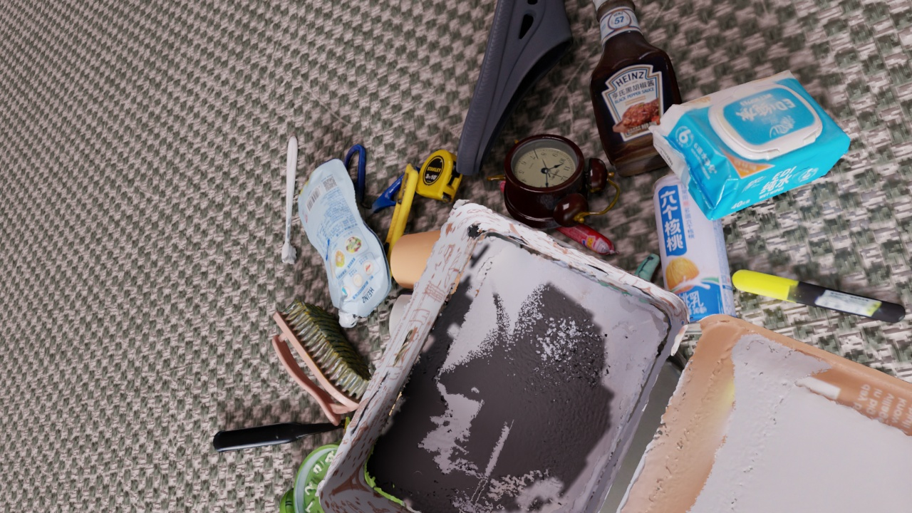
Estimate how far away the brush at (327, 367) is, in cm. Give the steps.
Edge pixels: (286, 307), (355, 410)
Real span across the view ≈ 13.9 cm
Span in the image = √((355 − 286)² + (410 − 307)²) = 124 px
Focal length ≈ 650 px
Depth = focal length × real span / span in the image = 650 × 13.9 / 124 = 72.9 cm
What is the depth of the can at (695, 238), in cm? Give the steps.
Edge pixels: (671, 173), (696, 321)
Real span across the view ≈ 12.9 cm
Span in the image = √((696 − 671)² + (321 − 173)²) = 150 px
Depth = focal length × real span / span in the image = 650 × 12.9 / 150 = 55.9 cm
